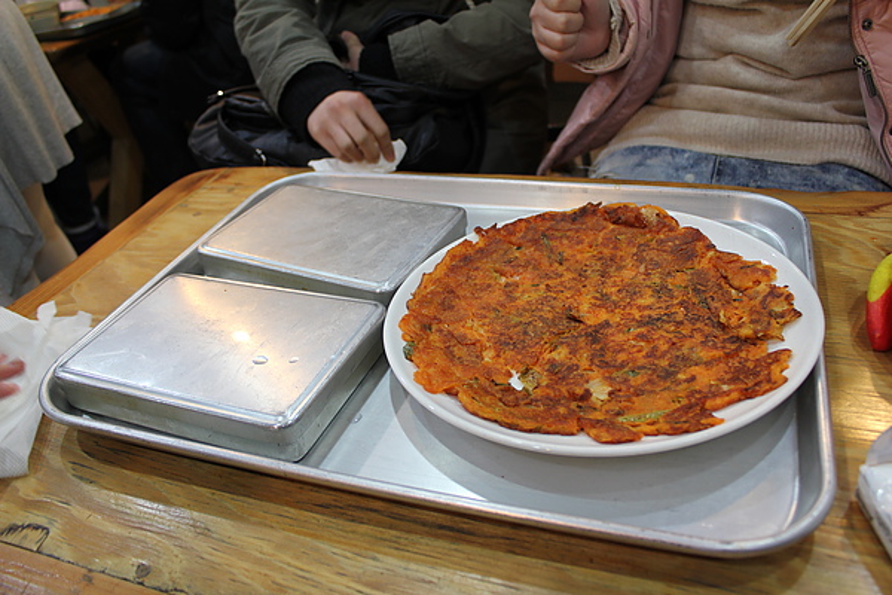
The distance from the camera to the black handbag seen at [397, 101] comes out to 1021 millimeters.
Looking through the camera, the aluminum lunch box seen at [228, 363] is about 582 millimeters away.
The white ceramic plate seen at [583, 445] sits 500 millimeters from the camera.
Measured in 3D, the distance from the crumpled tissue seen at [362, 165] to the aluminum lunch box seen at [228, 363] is 420 millimeters.
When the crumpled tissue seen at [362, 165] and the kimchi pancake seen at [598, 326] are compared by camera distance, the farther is the crumpled tissue.
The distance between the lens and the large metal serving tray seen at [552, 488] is 518 millimeters.
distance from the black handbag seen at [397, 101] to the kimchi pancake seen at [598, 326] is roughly 515 millimeters
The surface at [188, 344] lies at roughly 606 millimeters from the camera.
